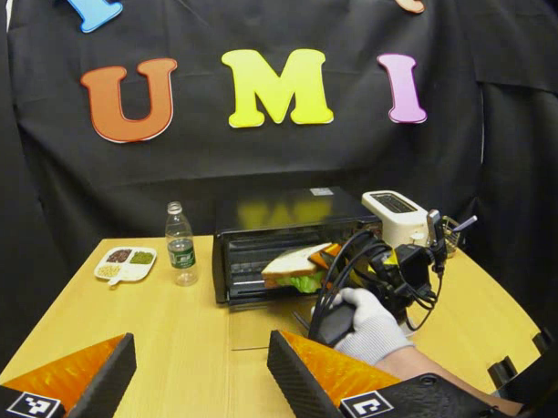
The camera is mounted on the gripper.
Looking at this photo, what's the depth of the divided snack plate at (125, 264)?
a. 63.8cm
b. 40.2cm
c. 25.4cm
a
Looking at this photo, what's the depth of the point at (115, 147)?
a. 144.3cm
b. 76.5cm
b
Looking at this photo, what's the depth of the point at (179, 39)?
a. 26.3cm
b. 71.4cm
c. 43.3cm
b
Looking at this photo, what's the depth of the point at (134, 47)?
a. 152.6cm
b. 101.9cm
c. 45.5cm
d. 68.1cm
d
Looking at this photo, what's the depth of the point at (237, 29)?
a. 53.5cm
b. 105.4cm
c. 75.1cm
c
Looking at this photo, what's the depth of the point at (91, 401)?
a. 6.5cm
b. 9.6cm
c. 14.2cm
a
